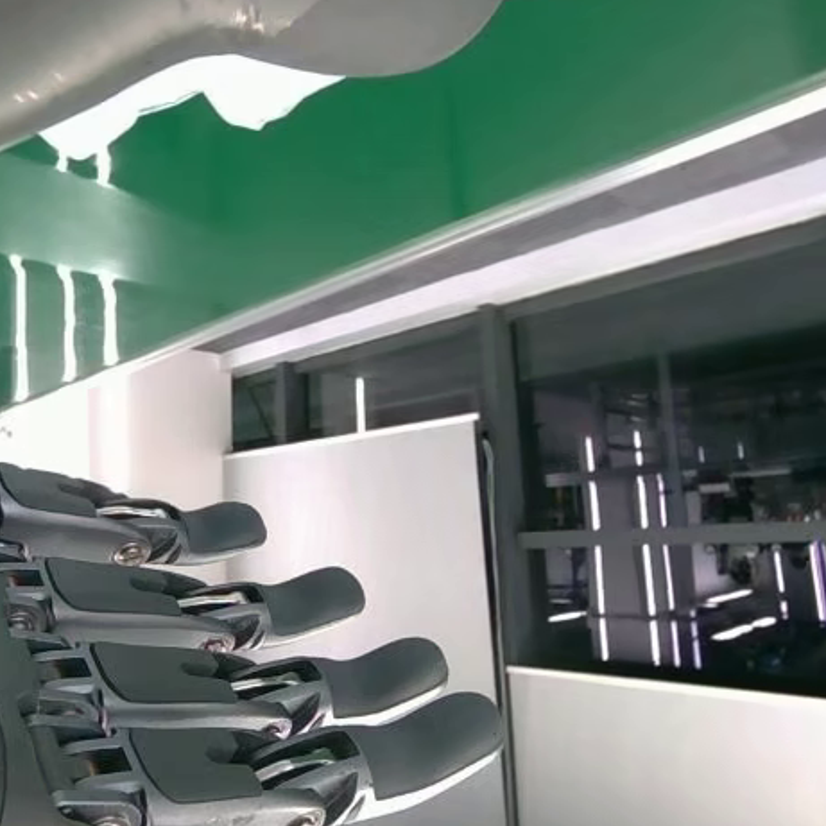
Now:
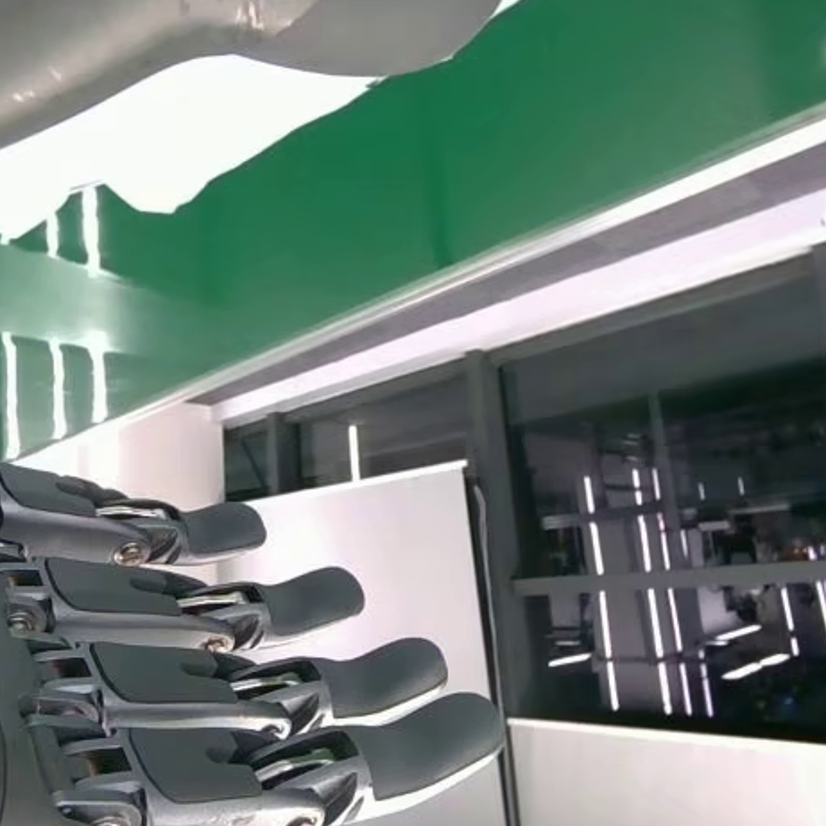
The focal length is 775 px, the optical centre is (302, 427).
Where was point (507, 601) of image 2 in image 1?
[511, 554]
